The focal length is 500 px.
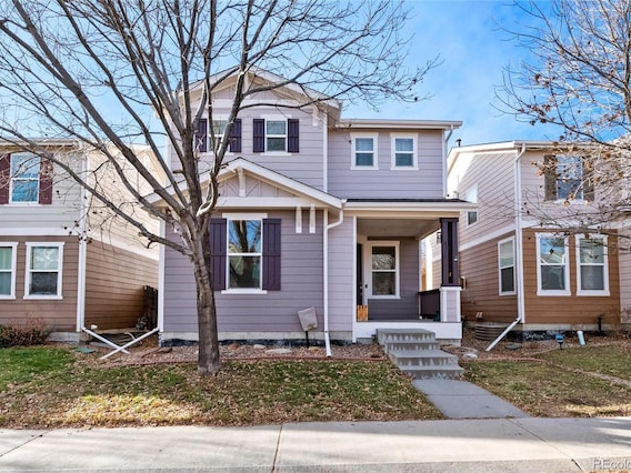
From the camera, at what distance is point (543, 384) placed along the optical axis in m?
7.65

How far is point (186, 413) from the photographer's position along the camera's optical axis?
6.07m

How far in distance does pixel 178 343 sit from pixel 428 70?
756 cm

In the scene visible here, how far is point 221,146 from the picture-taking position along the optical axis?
7579 millimetres

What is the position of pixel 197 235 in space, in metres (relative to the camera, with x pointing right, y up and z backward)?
(-1.81, 0.01, -7.57)

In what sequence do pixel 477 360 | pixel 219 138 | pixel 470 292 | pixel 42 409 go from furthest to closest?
pixel 470 292 > pixel 219 138 > pixel 477 360 > pixel 42 409

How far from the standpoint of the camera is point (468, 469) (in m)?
4.39

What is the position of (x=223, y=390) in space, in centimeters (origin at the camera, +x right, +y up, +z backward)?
(-129, -216, -698)

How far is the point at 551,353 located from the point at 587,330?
2.60 metres

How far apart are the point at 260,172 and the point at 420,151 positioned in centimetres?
439

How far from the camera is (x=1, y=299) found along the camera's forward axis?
1245 centimetres

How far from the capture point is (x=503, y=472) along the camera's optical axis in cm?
435

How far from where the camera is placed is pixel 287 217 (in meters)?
11.3

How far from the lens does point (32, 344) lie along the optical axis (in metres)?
11.8

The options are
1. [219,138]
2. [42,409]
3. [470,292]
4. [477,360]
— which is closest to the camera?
[42,409]

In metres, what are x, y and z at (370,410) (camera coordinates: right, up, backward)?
(0.69, -2.17, -6.23)

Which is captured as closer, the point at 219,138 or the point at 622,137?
the point at 622,137

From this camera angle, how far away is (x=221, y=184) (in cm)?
1118

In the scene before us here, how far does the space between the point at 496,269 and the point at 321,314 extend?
21.2ft

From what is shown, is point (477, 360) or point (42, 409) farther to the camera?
point (477, 360)

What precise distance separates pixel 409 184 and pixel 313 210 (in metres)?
2.95

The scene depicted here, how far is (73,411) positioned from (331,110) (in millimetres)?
8619

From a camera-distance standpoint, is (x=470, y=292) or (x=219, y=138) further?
(x=470, y=292)
